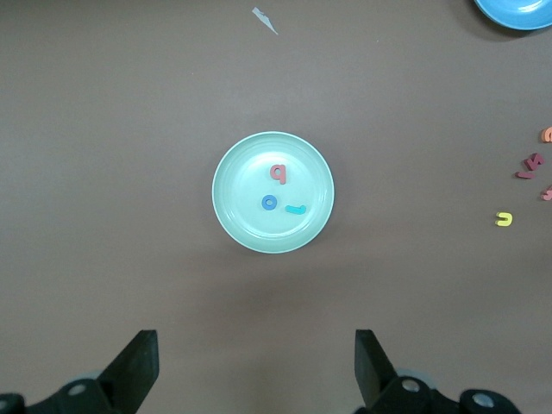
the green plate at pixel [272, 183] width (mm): 197
